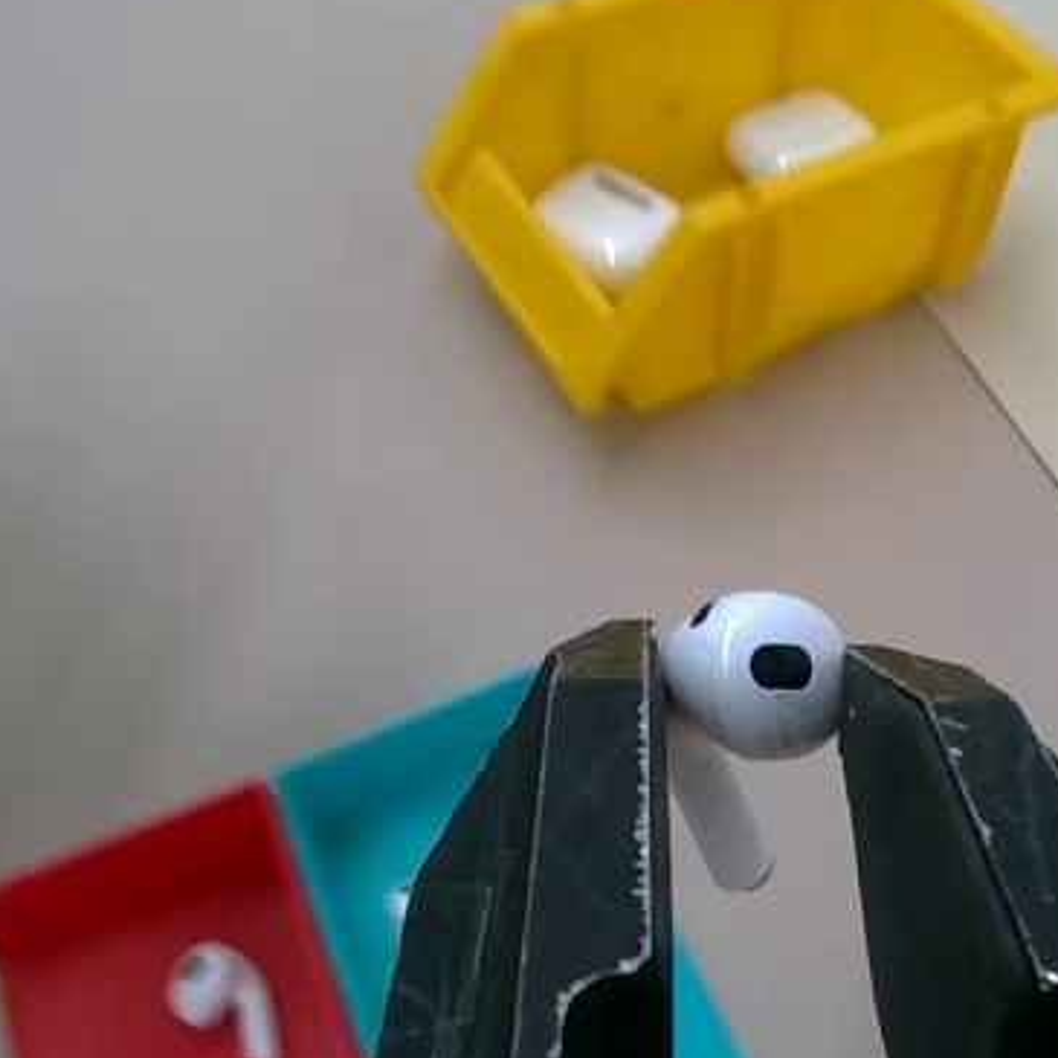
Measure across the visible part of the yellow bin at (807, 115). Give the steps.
True size ≈ 18.0 cm
Endpoints: (476, 259), (1011, 27)
Apparent size = √((1011 - 476)² + (259 - 27)²) = 583 px
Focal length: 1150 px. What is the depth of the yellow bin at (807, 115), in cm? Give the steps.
Distance = focal length × true size / apparent size = 1150 × 18.0 / 583 = 35.5 cm
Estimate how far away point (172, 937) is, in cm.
26.3
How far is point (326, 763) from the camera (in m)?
0.256
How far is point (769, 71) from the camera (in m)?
0.405
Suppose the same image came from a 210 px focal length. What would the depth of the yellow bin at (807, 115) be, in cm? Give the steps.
Distance = focal length × true size / apparent size = 210 × 18.0 / 583 = 6.5 cm
